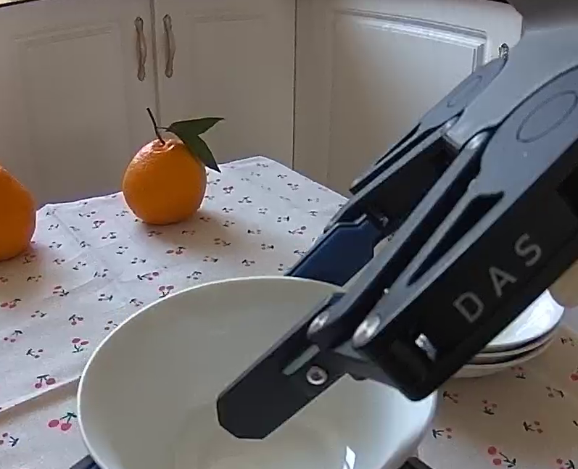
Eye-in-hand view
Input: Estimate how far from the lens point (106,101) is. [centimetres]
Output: 110.2 centimetres
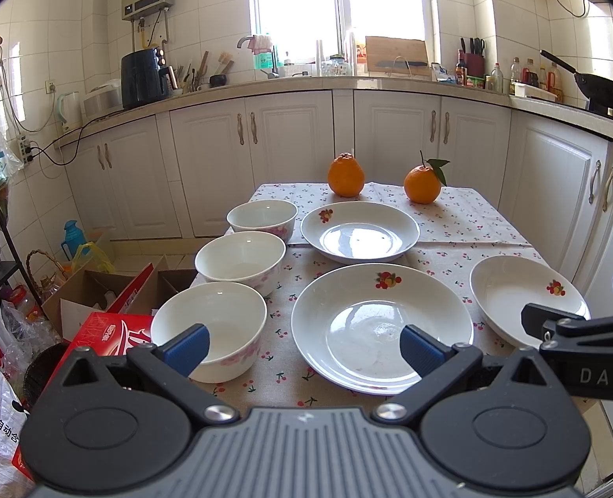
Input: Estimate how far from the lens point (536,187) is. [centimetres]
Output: 90.7 centimetres
